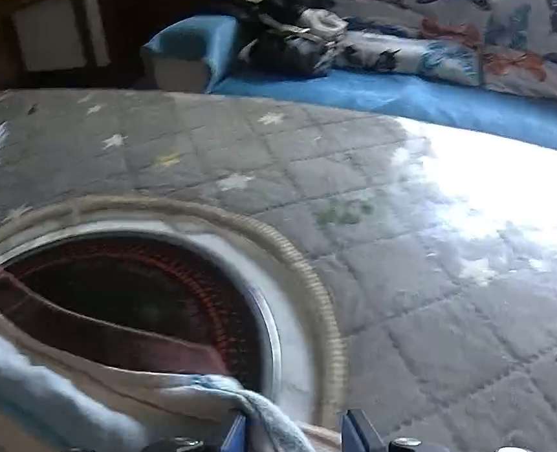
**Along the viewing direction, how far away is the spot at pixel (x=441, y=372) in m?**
0.206

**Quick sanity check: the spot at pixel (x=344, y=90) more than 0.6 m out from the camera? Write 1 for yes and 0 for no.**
1

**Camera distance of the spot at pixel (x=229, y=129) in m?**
0.430

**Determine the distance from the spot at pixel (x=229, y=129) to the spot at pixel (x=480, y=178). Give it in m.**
0.220

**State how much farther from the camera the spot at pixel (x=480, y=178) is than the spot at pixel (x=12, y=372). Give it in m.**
0.171

